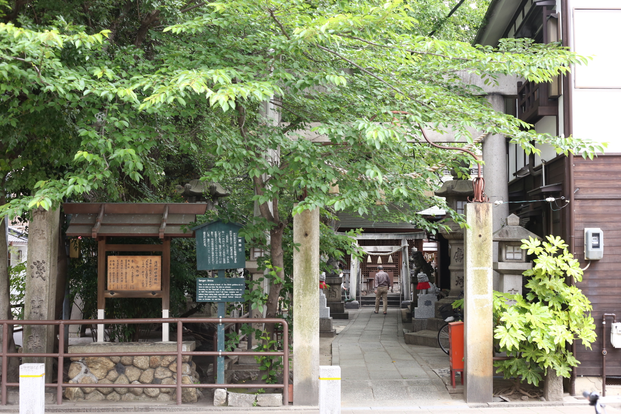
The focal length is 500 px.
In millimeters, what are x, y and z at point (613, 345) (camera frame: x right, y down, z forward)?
(4892, 2244, 8125)

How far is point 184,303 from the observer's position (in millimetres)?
11766

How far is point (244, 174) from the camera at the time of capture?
13.0m

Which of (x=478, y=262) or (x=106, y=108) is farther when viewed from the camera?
(x=478, y=262)

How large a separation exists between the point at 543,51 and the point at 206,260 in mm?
6279

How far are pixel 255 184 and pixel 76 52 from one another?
312 centimetres

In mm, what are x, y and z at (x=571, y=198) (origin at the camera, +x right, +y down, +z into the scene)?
(4316, -141, 8320)

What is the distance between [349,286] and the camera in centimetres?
2497

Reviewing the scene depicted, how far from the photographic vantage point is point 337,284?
1959 cm

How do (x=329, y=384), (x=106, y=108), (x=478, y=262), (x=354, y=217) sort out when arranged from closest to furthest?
(x=329, y=384), (x=106, y=108), (x=478, y=262), (x=354, y=217)

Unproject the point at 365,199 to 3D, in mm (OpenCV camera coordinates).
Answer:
(808, -115, 7453)

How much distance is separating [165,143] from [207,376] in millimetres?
4451

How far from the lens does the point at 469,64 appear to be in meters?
7.62

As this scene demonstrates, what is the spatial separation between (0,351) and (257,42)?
6.60m

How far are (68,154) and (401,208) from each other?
6.19 meters

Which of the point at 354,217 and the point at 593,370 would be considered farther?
the point at 354,217

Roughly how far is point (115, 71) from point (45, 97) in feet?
3.29

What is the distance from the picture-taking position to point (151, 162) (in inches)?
390

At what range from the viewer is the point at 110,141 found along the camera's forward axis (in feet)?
20.8

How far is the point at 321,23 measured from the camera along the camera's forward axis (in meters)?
6.00

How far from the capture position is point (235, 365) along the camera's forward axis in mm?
9867

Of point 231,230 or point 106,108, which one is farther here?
point 231,230

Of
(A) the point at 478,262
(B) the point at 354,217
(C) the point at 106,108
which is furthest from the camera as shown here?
(B) the point at 354,217
